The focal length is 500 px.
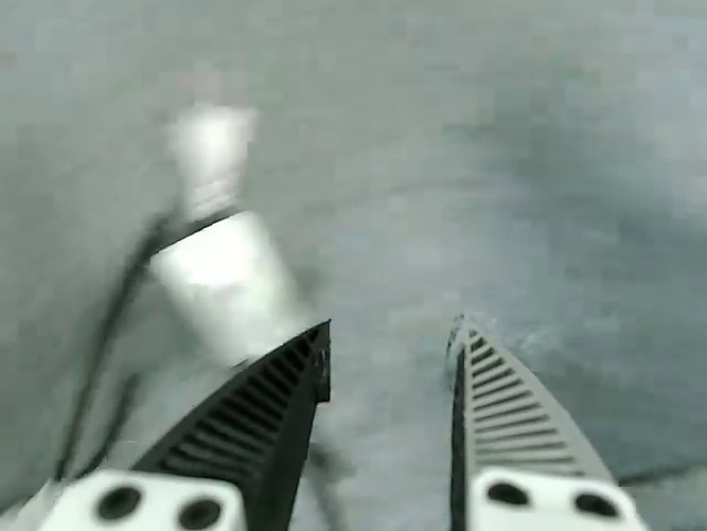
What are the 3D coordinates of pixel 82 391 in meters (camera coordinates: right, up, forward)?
(-0.115, -0.052, 0.212)

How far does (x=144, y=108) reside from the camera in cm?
19.0

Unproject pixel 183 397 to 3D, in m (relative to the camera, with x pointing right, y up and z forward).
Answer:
(-0.070, -0.054, 0.207)

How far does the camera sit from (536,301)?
0.186 metres

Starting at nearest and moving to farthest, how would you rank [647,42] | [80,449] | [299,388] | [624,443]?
[299,388], [647,42], [624,443], [80,449]

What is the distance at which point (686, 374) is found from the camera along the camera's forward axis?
0.184m

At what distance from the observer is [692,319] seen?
18.1 centimetres

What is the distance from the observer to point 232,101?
0.185 metres

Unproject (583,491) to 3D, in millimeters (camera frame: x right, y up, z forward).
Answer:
(35, -34, 75)

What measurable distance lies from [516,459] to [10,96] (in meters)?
0.219

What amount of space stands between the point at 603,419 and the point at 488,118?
0.396ft

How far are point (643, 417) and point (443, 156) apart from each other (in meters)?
0.124

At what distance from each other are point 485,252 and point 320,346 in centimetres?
8.9

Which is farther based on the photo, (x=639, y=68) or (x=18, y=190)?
(x=18, y=190)

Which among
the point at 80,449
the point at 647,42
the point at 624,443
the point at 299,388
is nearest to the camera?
the point at 299,388

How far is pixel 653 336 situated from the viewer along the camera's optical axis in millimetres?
183

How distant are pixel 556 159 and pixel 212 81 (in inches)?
5.03

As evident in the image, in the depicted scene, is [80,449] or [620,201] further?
[80,449]

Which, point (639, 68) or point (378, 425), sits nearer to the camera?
point (639, 68)

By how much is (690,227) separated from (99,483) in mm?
192

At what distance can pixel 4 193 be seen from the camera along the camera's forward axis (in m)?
0.202

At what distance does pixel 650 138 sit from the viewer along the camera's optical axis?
173mm

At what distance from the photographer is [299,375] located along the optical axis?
10.9 cm
